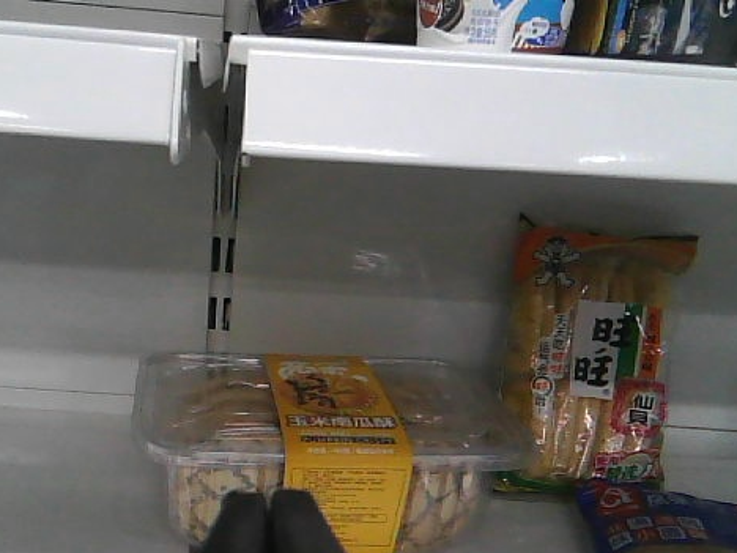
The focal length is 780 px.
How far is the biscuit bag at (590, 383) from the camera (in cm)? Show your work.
Actual size ≈ 17.9 cm
Endpoints: (580, 479), (607, 236)
Size in pixels = √((607 − 580)² + (479 − 236)²) = 244 px
Distance = focal length × actual size ÷ size in pixels = 780 × 17.9 ÷ 244 = 57.2 cm
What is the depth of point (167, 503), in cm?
47.5
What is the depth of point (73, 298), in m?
0.632
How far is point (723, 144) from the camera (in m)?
0.218
